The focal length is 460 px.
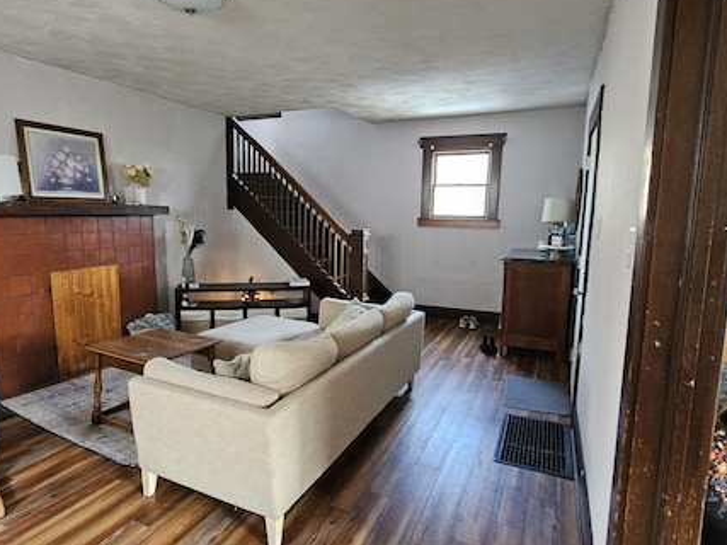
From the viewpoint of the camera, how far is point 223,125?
551cm

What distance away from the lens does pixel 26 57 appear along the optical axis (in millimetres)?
3310

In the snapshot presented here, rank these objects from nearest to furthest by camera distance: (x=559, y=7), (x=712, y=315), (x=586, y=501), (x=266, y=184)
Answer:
(x=712, y=315) < (x=586, y=501) < (x=559, y=7) < (x=266, y=184)

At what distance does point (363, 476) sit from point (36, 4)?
3146mm

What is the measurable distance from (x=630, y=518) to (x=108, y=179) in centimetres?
441

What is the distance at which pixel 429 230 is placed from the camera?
5.99 m

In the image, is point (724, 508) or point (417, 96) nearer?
point (724, 508)

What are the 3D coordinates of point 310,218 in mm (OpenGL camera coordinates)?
(-662, 650, -5530)

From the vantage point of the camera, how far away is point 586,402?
2478mm

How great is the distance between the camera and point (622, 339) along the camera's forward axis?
1524mm

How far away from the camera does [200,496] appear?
2.20m

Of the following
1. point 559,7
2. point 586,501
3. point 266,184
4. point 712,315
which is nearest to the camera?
point 712,315

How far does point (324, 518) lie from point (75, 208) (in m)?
3.12

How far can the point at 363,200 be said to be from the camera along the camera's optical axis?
626cm

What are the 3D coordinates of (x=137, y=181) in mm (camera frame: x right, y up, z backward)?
(-2152, 860, -4177)

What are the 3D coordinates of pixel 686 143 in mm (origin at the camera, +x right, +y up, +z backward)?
(721, 288, -1089)

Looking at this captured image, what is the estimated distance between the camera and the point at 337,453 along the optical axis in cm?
230

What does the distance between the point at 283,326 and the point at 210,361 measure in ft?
2.37

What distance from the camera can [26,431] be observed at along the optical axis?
2722mm

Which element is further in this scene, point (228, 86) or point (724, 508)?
point (228, 86)

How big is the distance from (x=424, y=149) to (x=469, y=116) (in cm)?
63

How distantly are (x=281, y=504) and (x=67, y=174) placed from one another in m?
3.34

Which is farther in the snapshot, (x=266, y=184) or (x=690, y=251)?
(x=266, y=184)
